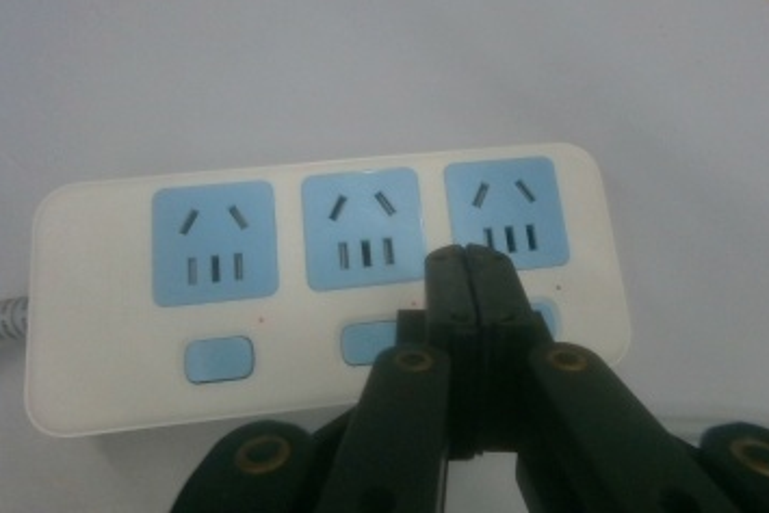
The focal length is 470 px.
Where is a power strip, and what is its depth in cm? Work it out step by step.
Pixel: (226, 280)
Endpoints: (32, 315), (613, 250)
Size in pixels = √((613 − 32)² + (315 − 250)²) = 585 px
Physical size ≈ 16.4 cm
Depth = focal length × physical size ÷ size in pixels = 470 × 16.4 ÷ 585 = 13.2 cm
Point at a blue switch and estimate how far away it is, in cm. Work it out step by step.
Pixel: (219, 356)
Endpoints: (184, 363), (251, 356)
Size in pixels = √((251 − 184)² + (363 − 356)²) = 67 px
Physical size ≈ 1.8 cm
Depth = focal length × physical size ÷ size in pixels = 470 × 1.8 ÷ 67 = 12.6 cm
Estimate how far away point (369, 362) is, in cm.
12.9
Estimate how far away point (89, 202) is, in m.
0.133
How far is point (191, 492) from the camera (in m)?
0.051
